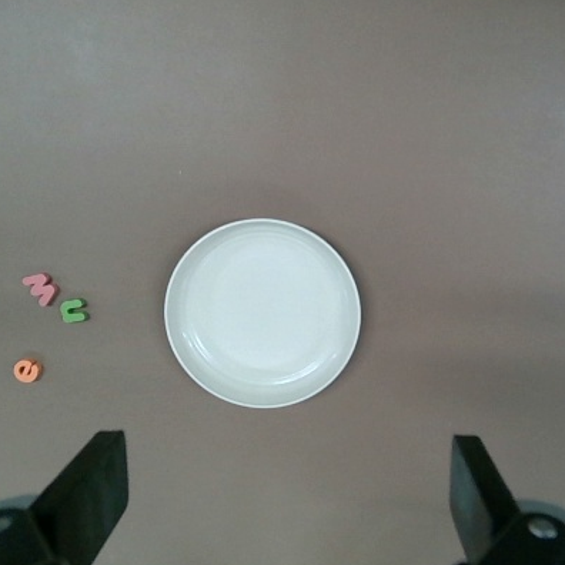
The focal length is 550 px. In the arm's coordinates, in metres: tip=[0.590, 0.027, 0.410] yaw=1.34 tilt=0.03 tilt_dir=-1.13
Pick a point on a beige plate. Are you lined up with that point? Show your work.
Beige plate: at (263, 313)
Where the gripper would land: (323, 253)
Offset right in the picture ≈ -0.065 m
Offset up in the picture ≈ -0.065 m
Picture right, in the arm's axes = (cos(yaw), sin(yaw)) = (cos(1.34), sin(1.34)) = (0.229, 0.973)
Picture up, in the arm's axes = (-sin(yaw), cos(yaw)) = (-0.973, 0.229)
Move = offset right × picture right + offset up × picture up = -0.065 × (0.229, 0.973) + (-0.065) × (-0.973, 0.229) = (0.048, -0.078) m
New position = tip + move = (0.590, 0.027) + (0.048, -0.078) = (0.638, -0.051) m
Length of the move = √(0.048² + (-0.078)²) = 0.092 m
Lined up (within 0.02 m)? 0.092 ≥ 0.02, so no
